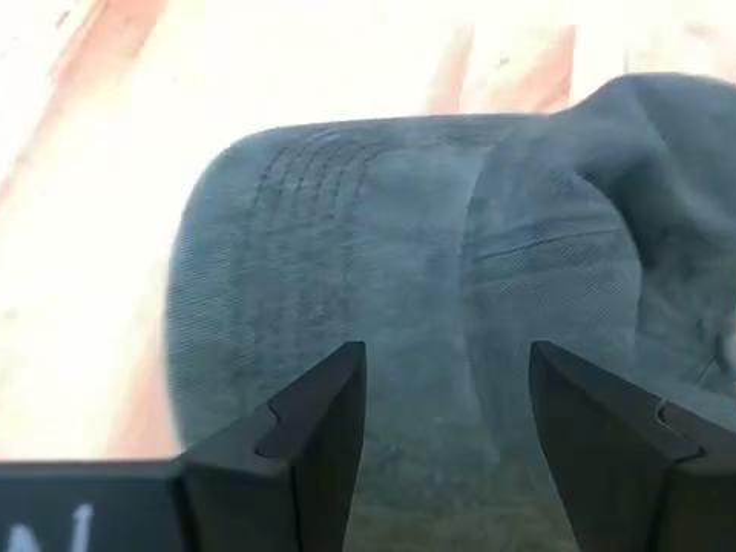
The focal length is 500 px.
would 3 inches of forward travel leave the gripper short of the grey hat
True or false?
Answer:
false
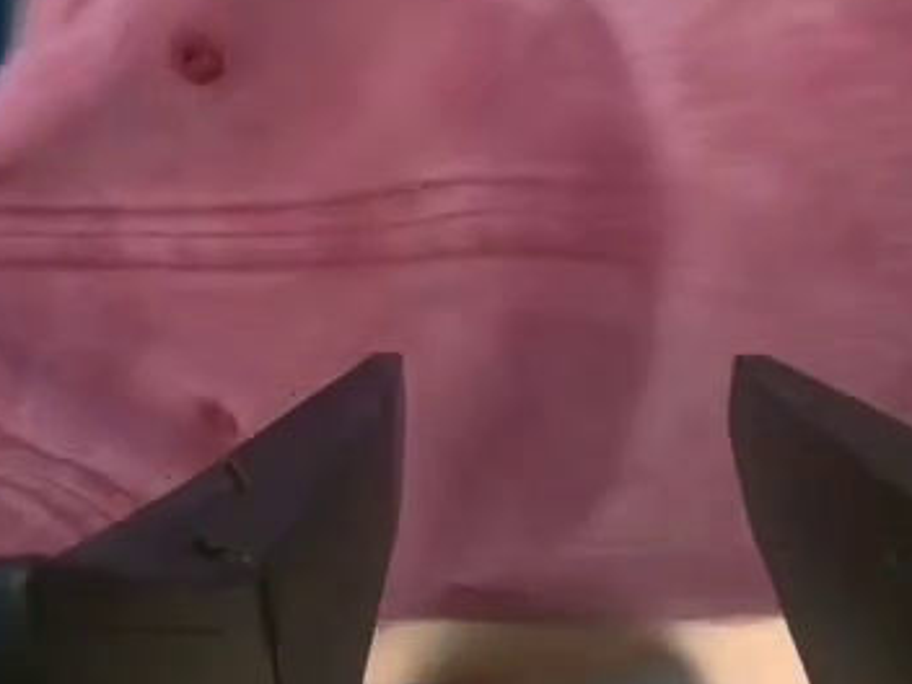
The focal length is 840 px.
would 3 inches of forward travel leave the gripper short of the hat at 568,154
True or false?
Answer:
false
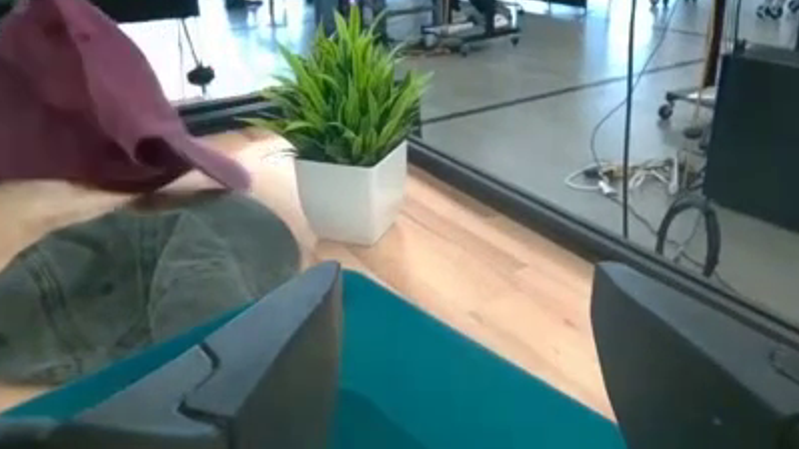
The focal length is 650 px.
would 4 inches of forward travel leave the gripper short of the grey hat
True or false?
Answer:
true
